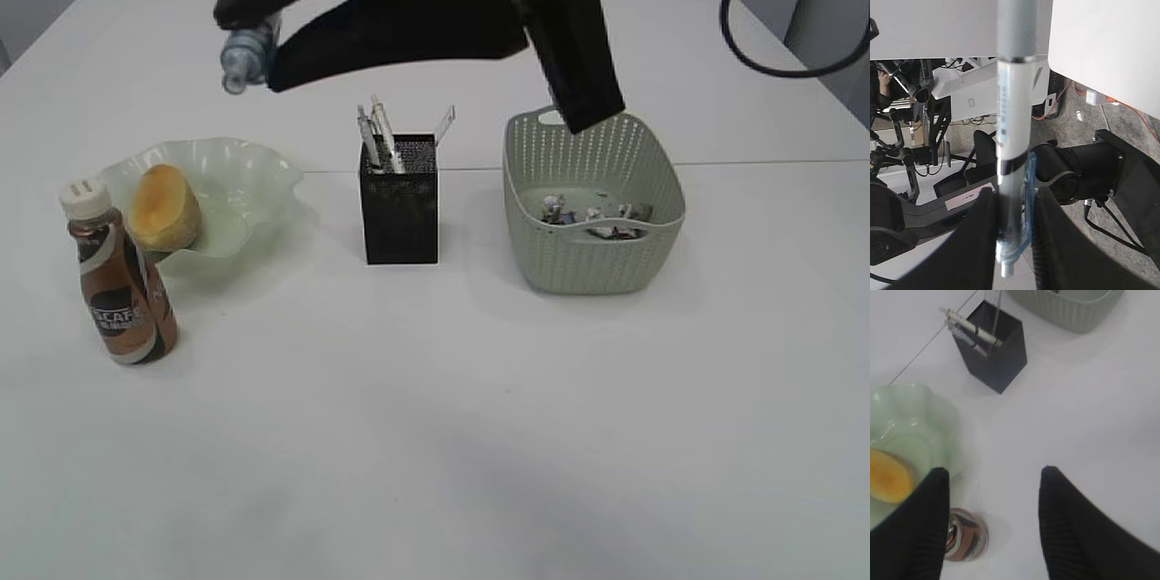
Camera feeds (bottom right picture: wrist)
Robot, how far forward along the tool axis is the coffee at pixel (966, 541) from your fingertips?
For the fingertips to be even with the coffee at pixel (966, 541), the arm must advance 19.1 cm.

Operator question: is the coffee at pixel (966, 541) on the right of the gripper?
nope

